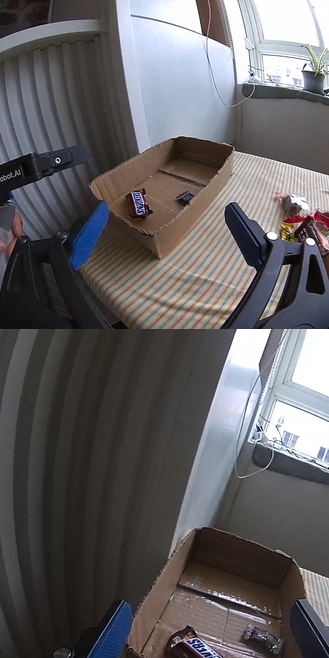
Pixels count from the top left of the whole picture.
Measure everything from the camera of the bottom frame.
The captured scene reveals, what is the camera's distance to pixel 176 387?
0.22 m

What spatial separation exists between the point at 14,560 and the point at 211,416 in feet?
0.81

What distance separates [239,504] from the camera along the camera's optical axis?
85.5 centimetres

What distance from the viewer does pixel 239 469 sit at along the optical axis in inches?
32.68

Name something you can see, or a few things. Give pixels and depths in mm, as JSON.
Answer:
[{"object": "ribbed wall", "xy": [11, 468], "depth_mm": 197}]

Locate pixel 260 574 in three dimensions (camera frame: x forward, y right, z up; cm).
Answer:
(35.0, 14.6, -12.2)

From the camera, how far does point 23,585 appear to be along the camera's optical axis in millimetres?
241

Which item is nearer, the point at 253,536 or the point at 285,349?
the point at 253,536

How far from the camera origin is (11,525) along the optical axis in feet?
0.69

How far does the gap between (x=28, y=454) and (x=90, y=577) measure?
192mm

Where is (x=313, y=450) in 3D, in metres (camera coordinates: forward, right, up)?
(1.367, 0.915, 0.309)

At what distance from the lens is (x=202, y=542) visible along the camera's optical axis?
0.37 meters

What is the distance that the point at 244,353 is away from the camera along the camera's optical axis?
0.30 m

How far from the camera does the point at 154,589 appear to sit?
0.730ft

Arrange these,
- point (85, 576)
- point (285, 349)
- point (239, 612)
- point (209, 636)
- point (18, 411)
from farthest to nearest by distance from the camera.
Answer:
point (285, 349) > point (85, 576) > point (239, 612) > point (209, 636) > point (18, 411)

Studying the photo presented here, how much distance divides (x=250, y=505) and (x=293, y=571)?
54.5cm

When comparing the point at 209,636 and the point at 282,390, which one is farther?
the point at 282,390

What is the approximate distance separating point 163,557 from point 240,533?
66.8 cm
